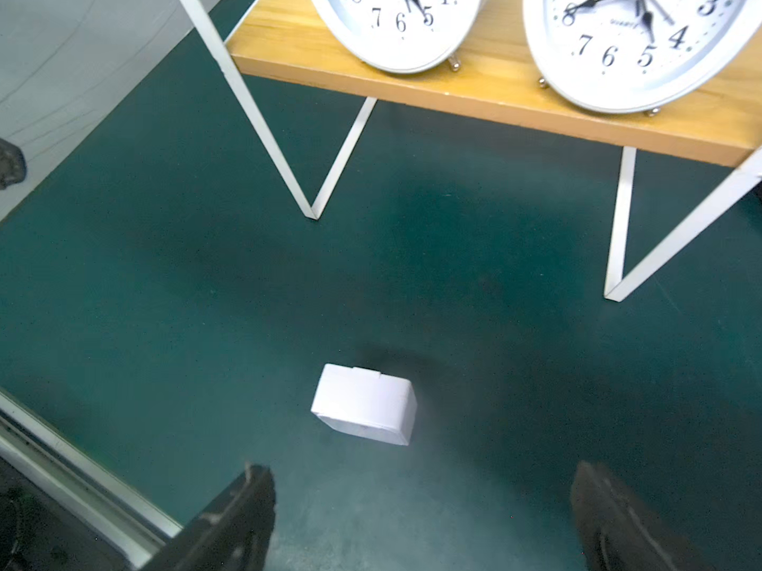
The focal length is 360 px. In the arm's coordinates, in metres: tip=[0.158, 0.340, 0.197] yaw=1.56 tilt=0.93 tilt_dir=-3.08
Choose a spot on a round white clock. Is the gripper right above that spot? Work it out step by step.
Round white clock: pixel (630, 39)
Where the gripper would land: (443, 486)
Gap right in the picture ≈ 0.091 m
Gap up in the picture ≈ 0.167 m
Picture right, in the arm's axes = (cos(yaw), sin(yaw)) = (cos(1.56), sin(1.56)) = (0.011, 1.000)
Picture up, in the arm's axes = (-sin(yaw), cos(yaw)) = (-1.000, 0.011)
Move = gap right · picture right + gap up · picture up = 0.091 · (0.011, 1.000) + 0.167 · (-1.000, 0.011) = (-0.166, 0.093) m
New position = tip + move = (0.158, 0.340) + (-0.166, 0.093) = (-0.008, 0.433) m
Length of the move = √((-0.166)² + 0.093²) = 0.190 m
Lined up (within 0.02 m)? 0.190 ≥ 0.02, so no
